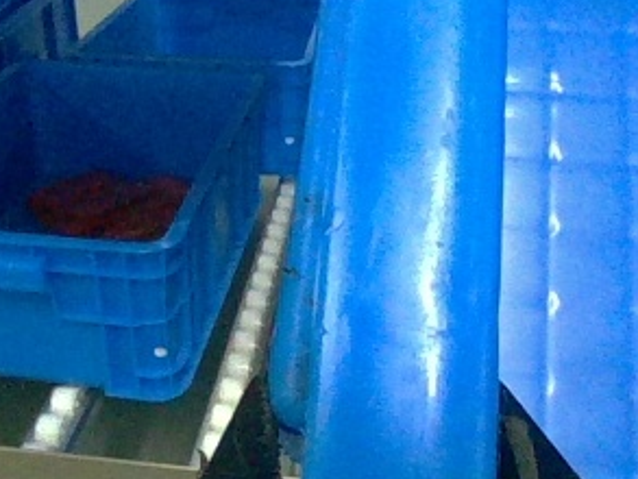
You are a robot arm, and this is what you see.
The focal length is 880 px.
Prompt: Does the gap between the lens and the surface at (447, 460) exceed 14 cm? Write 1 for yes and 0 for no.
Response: 0

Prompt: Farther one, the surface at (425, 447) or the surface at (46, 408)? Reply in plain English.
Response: When the surface at (425, 447) and the surface at (46, 408) are compared by camera distance, the farther is the surface at (46, 408).

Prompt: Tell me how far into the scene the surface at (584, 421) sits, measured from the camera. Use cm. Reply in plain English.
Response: The camera is separated from the surface at (584, 421) by 22.5 cm.

